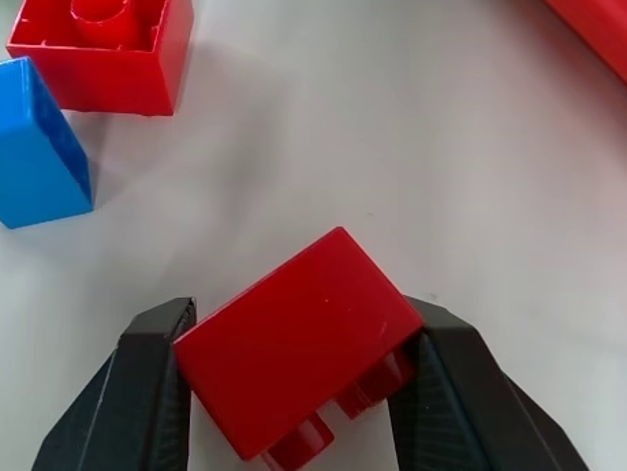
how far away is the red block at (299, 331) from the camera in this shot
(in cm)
7.5 centimeters.
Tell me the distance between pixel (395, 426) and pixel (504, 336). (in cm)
3.5 centimeters.
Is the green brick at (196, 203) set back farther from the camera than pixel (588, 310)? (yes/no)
I can't answer that: there isn't a green brick in the photo.
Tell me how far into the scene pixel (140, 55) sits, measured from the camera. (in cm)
10.5 centimeters.
